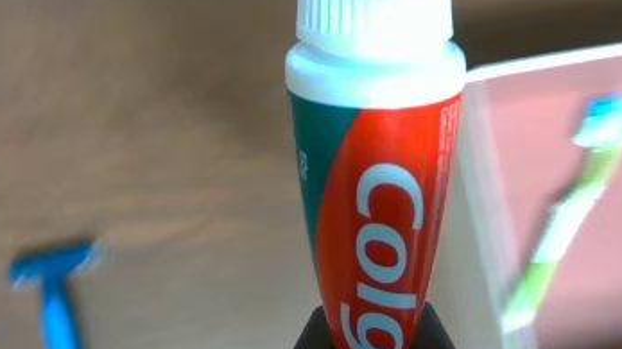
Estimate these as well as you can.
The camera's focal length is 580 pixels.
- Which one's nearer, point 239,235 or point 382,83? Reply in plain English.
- When point 239,235 and point 382,83 are compared by distance to the camera, the closer is point 382,83.
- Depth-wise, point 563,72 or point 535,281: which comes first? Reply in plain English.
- Between point 563,72 and point 535,281, the one closer to the camera is point 563,72.
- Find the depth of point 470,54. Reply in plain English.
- In this image, the depth of point 470,54 is roughly 340 mm.
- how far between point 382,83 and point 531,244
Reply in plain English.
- The real-world distance between point 382,83 and point 531,244 is approximately 297 mm.
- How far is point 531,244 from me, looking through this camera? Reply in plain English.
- The picture puts point 531,244 at a depth of 327 mm.
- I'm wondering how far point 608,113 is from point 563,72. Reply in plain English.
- The actual distance between point 563,72 and point 608,113 is close to 92 mm.
